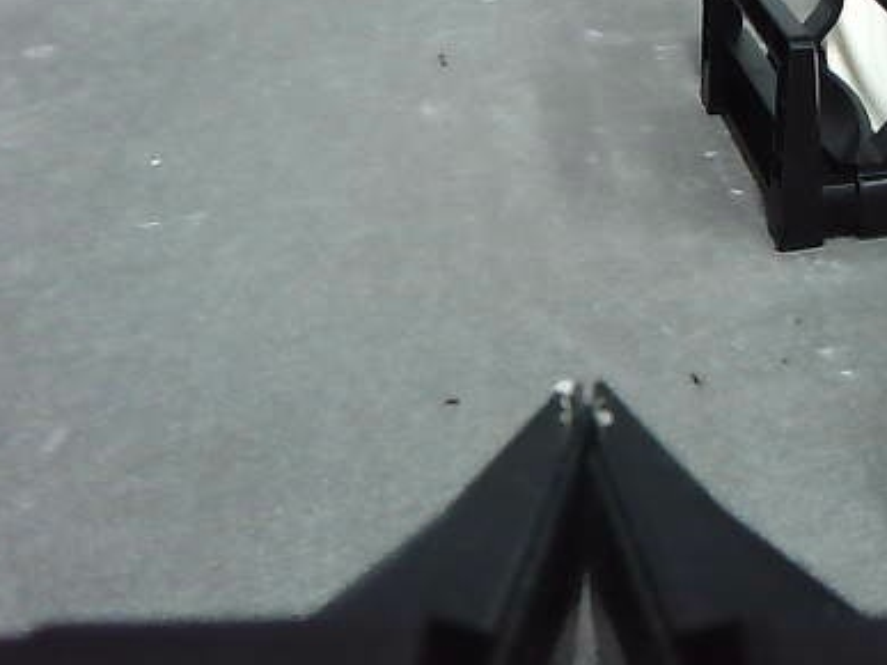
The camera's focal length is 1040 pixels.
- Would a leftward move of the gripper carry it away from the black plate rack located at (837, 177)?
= yep
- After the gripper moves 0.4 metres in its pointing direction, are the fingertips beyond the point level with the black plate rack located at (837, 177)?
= yep
